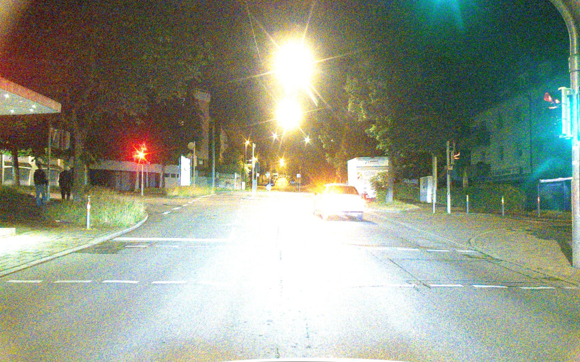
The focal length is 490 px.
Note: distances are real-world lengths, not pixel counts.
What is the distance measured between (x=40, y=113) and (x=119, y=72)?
631 centimetres

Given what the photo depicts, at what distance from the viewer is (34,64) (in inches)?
577

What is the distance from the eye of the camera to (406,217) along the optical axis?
21.7 m

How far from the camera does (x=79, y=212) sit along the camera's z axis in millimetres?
15795

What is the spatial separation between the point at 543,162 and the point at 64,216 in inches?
1256

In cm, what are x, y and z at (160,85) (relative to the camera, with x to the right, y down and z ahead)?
(-635, -416, 2306)

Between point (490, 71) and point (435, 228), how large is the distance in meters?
13.8

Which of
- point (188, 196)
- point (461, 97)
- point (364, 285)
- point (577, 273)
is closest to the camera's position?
point (364, 285)

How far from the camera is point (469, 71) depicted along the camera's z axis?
26.7m

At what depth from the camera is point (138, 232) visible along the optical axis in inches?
562

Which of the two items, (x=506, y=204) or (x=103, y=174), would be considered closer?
(x=506, y=204)

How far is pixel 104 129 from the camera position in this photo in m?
41.2

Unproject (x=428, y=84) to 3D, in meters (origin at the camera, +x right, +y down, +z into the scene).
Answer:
(6.83, -4.56, 24.95)

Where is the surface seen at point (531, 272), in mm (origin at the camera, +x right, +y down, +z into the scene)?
(4209, 1595, 8667)

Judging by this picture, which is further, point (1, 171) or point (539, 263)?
point (1, 171)

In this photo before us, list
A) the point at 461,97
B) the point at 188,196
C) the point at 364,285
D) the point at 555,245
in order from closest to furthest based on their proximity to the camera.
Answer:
1. the point at 364,285
2. the point at 555,245
3. the point at 461,97
4. the point at 188,196

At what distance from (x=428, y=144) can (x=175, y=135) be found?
2891cm

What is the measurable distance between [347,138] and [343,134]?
420 mm

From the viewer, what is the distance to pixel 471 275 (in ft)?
27.0

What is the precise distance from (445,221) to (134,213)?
11.4 m

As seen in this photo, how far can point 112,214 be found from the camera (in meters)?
15.7

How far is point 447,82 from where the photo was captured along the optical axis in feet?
90.6

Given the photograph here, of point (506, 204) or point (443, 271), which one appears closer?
point (443, 271)
